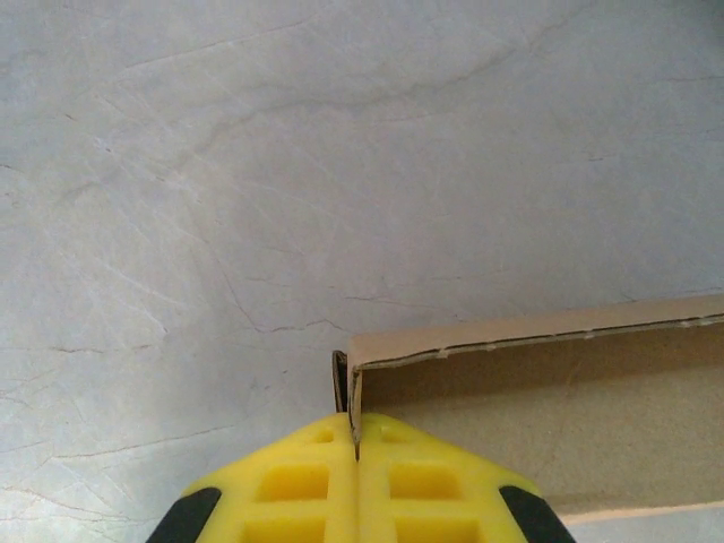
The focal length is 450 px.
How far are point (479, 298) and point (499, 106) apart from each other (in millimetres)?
107

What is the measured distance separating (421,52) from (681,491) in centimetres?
26.2

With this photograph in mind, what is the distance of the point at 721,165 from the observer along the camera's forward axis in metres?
0.25

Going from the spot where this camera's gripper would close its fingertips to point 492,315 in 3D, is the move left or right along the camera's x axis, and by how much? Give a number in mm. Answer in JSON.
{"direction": "right", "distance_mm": 72}

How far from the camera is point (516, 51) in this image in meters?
0.25

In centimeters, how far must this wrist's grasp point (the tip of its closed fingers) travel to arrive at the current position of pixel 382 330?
14.0

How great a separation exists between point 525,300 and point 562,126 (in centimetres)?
10.0

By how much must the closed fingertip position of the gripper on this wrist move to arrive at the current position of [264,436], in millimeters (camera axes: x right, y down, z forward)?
(-47, 48, 133)

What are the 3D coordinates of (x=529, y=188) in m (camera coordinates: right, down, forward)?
(0.095, -0.046, 0.242)

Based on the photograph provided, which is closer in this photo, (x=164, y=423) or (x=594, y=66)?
(x=164, y=423)

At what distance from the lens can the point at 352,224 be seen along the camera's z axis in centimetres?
23.7

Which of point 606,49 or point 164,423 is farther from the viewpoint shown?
point 606,49

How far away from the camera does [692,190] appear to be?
0.804ft

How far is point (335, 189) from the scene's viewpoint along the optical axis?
0.24m

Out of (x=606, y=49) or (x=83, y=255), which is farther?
(x=606, y=49)

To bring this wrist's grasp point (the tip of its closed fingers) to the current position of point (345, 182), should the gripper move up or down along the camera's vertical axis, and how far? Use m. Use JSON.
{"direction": "up", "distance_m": 0.084}

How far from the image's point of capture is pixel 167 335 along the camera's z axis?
228 mm

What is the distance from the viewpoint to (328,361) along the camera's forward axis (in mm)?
230

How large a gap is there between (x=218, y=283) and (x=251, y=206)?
0.144 feet

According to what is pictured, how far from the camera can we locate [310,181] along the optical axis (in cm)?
23.8

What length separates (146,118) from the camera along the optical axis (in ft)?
0.78

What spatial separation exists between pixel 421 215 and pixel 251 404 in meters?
0.13

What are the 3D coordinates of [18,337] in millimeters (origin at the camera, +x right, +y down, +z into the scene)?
(-172, 33, 225)

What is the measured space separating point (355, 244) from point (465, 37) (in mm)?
133

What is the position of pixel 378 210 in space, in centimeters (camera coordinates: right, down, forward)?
(1.2, -3.3, 23.8)
